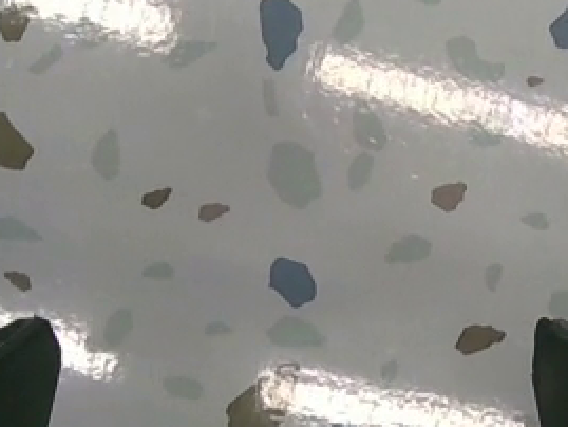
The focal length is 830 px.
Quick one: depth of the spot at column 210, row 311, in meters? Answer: Depth: 0.243 meters.
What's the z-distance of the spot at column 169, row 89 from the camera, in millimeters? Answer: I'd estimate 237 millimeters.
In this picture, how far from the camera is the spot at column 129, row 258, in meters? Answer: I'd say 0.240 meters.
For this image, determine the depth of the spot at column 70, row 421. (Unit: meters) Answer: 0.242 meters, roughly.
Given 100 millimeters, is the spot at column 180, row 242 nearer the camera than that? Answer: No.
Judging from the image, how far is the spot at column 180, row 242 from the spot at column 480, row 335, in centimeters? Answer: Around 9.4 centimeters.
